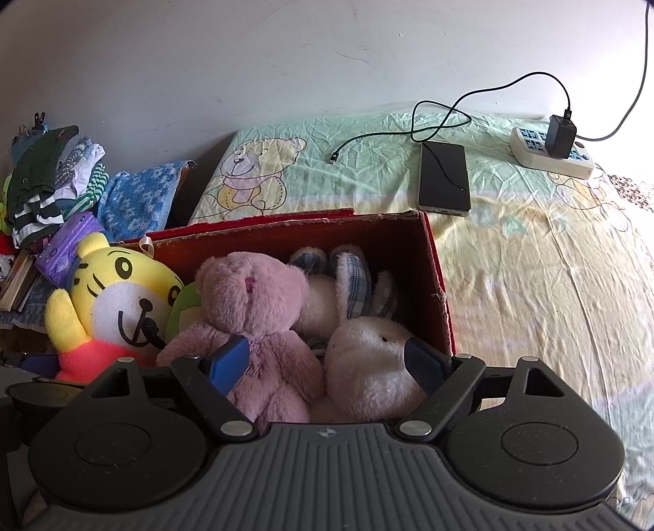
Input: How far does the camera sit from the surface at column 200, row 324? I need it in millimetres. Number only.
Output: 170
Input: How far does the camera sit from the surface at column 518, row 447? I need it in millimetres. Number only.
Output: 45
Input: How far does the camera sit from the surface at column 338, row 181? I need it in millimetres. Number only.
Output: 447
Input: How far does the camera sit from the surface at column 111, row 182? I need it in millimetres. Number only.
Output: 590
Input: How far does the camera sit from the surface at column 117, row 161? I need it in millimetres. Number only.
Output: 665
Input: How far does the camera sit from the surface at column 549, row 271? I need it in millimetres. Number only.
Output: 311
